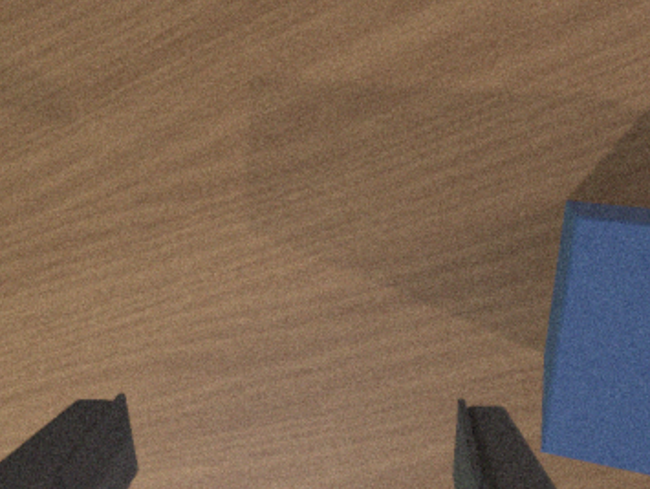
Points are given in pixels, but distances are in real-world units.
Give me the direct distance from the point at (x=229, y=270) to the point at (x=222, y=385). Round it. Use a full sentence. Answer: From the point at (x=229, y=270) to the point at (x=222, y=385) it is 0.05 m.
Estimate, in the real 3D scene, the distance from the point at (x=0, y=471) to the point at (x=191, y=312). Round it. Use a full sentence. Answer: The vector from the point at (x=0, y=471) to the point at (x=191, y=312) has a length of 0.18 m.
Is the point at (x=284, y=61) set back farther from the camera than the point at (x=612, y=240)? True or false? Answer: true
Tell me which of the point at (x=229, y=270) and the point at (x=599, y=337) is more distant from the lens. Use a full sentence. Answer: Out of the point at (x=229, y=270) and the point at (x=599, y=337), the one further from the camera is the point at (x=229, y=270).
